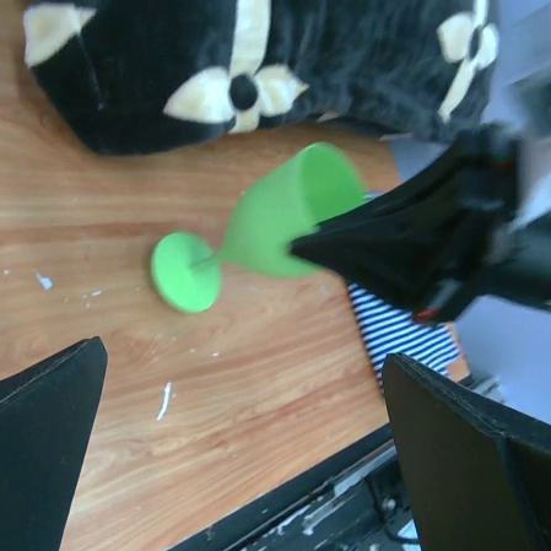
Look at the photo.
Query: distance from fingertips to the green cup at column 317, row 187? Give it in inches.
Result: About 9.1 in.
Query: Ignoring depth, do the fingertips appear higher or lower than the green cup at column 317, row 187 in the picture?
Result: Lower.
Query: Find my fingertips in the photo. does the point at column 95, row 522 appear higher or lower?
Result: Lower.
